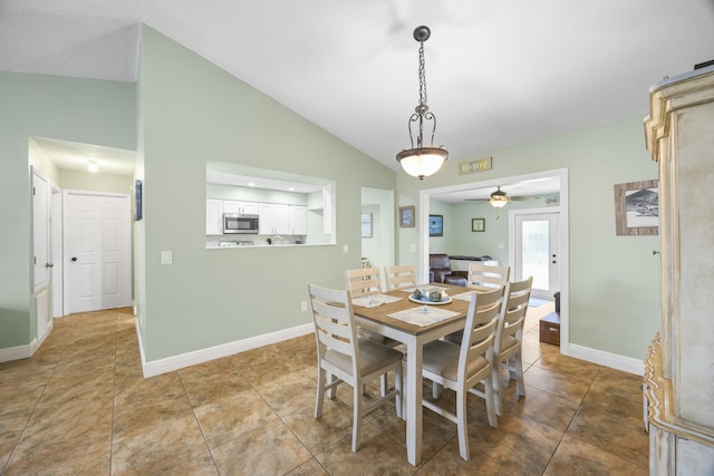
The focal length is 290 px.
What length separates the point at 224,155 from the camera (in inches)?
120

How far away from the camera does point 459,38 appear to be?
2.16 metres

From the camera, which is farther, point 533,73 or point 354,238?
point 354,238

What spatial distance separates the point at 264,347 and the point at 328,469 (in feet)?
6.25

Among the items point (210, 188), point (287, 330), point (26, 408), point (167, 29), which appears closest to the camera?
point (26, 408)

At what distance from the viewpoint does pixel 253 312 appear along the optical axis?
10.7ft

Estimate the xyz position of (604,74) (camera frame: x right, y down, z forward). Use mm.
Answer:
(1880, -1248, 2229)

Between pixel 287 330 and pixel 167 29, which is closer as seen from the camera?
pixel 167 29

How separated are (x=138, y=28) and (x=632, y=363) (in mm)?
5399

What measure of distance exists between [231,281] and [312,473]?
2.05m

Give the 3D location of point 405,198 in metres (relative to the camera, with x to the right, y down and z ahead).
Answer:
(0.76, -0.62, 4.61)

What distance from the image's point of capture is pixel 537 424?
6.34ft

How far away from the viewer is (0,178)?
285 cm

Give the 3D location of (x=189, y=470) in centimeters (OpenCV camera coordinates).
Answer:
(-90, 125, 158)

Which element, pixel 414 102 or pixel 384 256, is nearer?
pixel 414 102

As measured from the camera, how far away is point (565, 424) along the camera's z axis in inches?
76.2

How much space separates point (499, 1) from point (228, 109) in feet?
8.37

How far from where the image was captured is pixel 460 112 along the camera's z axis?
2992mm

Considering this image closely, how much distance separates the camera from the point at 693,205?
0.67 m

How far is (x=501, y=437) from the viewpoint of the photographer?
5.94ft

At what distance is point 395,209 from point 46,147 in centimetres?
442

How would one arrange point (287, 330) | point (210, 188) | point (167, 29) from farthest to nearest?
point (210, 188), point (287, 330), point (167, 29)

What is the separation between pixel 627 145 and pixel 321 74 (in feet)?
9.48
